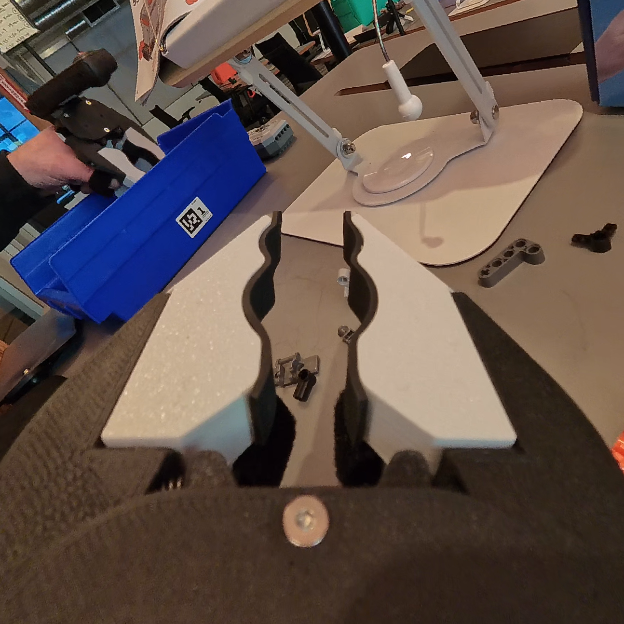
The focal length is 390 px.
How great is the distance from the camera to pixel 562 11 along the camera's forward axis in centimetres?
35.0

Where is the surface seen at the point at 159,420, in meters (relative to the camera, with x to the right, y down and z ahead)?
(-0.026, 0.017, 0.069)

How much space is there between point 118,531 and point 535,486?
2.26 inches

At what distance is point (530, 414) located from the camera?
0.232ft

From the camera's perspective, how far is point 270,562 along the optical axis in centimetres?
5.1

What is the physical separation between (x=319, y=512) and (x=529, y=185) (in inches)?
9.30

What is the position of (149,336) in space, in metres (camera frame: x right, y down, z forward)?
(-0.034, 0.004, 0.083)

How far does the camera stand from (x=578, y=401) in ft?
0.491

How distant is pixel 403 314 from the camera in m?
0.089

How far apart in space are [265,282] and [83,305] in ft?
1.108

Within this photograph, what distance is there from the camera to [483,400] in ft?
0.238

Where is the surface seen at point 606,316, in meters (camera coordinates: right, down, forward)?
(0.120, 0.000, 0.161)

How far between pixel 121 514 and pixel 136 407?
20 mm

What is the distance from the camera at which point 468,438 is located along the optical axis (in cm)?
6.7

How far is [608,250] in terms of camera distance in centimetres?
17.7

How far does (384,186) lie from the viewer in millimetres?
295

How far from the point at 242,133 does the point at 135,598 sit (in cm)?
49.3
